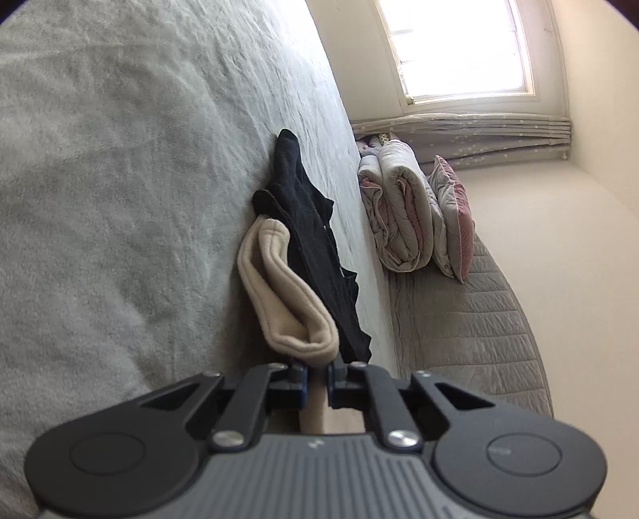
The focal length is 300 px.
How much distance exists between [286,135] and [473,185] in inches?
95.77

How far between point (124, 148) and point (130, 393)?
9.9cm

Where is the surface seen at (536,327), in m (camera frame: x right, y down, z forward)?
(1.037, 0.218, 1.109)

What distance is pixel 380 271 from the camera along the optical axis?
1160 mm

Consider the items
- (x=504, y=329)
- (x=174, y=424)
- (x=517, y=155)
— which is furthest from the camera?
(x=517, y=155)

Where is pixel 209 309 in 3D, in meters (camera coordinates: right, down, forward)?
(-0.055, 0.014, 0.147)

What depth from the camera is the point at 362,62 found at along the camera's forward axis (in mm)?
1930

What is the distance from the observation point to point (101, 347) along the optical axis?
8.1 cm

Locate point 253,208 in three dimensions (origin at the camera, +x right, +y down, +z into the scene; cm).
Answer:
(-4.7, -5.5, 21.8)

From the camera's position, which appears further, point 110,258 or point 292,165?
point 292,165

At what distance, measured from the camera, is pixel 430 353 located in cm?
108.2

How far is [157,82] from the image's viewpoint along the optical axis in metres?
0.116

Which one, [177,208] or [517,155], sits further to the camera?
[517,155]

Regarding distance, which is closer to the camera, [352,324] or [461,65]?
[352,324]

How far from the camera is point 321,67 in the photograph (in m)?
0.866

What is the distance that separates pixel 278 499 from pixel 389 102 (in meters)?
2.678

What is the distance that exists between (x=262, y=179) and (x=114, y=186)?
0.161 m

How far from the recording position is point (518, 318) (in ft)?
3.708

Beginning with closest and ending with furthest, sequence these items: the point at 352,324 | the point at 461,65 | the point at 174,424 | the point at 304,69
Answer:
1. the point at 174,424
2. the point at 352,324
3. the point at 304,69
4. the point at 461,65

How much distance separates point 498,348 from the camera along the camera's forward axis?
1.047m

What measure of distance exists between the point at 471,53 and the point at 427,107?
2.488 feet

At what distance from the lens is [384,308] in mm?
1030

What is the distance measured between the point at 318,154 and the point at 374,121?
202.8cm
